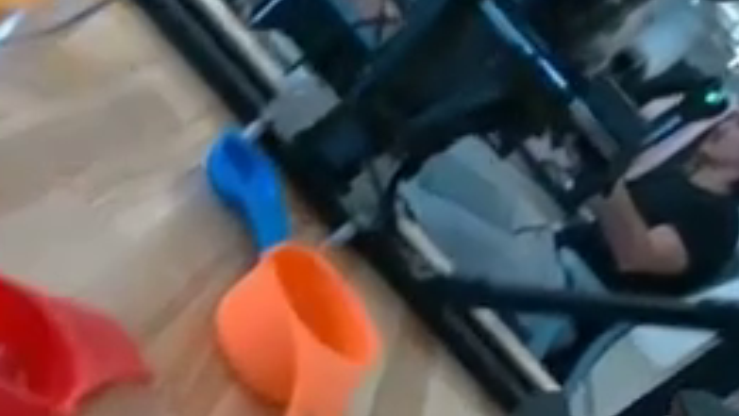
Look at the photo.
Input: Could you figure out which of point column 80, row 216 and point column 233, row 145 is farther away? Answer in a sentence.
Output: The farther one is point column 233, row 145.
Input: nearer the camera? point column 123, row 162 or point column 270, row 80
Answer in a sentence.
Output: It looks like point column 123, row 162 is nearer.
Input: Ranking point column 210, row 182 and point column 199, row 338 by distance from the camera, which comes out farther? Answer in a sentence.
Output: That's point column 210, row 182.
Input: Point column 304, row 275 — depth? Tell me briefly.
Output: Looks like 21.3 in.
